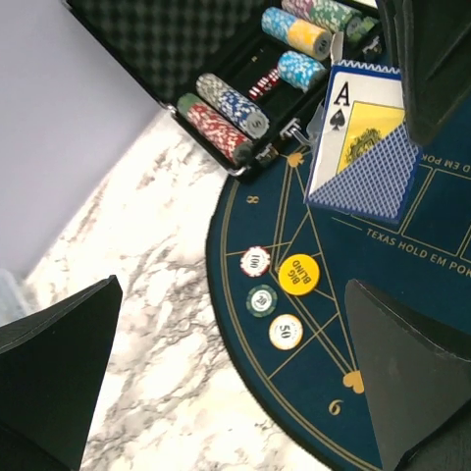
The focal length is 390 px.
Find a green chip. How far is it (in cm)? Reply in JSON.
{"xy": [262, 296], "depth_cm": 47.1}
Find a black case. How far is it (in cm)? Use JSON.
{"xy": [169, 41], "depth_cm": 58.8}
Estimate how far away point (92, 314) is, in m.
0.122
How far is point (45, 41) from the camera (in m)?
0.529
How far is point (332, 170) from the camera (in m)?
0.250
